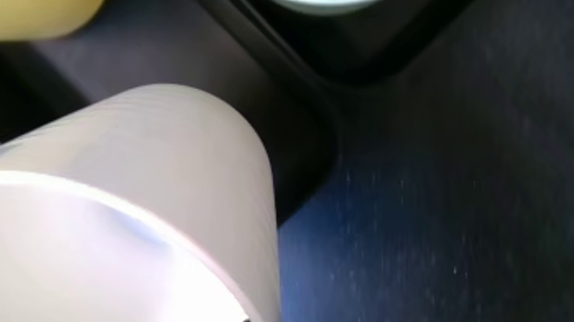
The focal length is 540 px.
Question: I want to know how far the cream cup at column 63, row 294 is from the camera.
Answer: 125 mm.

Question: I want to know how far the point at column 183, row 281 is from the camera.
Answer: 141 mm.

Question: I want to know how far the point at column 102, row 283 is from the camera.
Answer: 132 mm.

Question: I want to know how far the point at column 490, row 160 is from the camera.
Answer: 209 mm.

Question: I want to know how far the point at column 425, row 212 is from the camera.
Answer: 212 mm.

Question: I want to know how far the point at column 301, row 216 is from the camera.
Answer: 215 mm.

